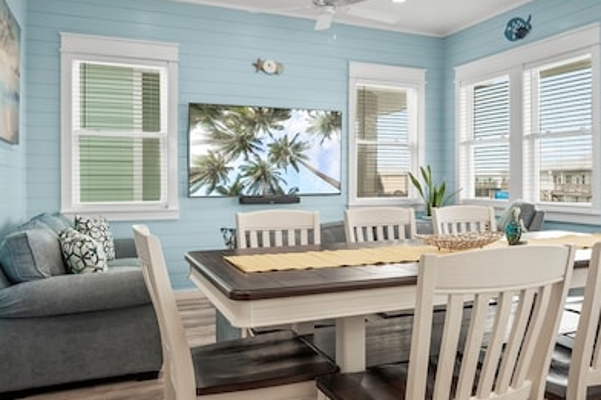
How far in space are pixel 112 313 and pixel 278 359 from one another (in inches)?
71.5

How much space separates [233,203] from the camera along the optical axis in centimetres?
600

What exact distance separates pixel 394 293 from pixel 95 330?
2.23m

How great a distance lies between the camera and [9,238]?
333 centimetres

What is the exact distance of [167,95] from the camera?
5755 millimetres

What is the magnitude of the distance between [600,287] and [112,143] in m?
5.06

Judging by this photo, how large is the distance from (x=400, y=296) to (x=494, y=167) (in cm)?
479

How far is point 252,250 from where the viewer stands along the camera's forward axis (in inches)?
99.4

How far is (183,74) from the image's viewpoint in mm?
5784

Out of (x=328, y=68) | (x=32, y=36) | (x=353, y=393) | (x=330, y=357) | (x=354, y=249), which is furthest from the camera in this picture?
(x=328, y=68)

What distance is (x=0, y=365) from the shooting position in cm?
321

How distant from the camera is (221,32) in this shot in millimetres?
5883

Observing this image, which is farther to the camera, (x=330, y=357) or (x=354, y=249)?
(x=354, y=249)

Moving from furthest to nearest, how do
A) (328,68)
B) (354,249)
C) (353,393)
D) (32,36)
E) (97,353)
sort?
(328,68) > (32,36) > (97,353) > (354,249) > (353,393)

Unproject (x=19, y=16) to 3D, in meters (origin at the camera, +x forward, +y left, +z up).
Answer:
(4.91, 2.32, 1.54)

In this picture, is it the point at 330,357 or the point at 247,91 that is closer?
the point at 330,357

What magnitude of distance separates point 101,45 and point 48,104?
743 mm

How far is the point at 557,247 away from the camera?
4.37ft

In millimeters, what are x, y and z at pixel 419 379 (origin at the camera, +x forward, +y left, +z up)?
(1298, -281, -421)

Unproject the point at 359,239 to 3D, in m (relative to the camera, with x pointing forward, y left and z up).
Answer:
(3.23, -0.35, -0.23)

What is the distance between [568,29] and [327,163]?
2.83 meters

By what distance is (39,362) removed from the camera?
10.7ft

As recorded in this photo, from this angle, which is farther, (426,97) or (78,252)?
(426,97)
